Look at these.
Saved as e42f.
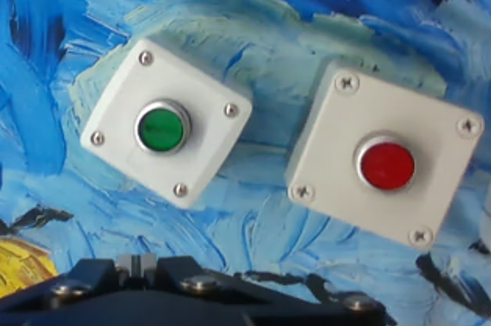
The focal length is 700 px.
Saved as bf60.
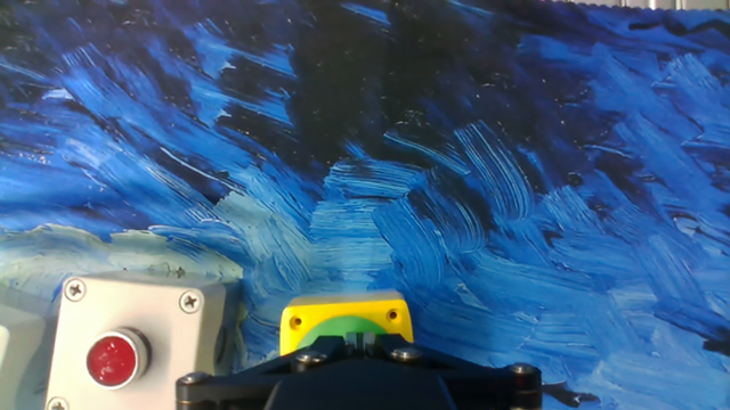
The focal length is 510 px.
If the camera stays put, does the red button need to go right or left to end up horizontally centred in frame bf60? Right
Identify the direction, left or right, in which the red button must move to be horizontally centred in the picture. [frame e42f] Left
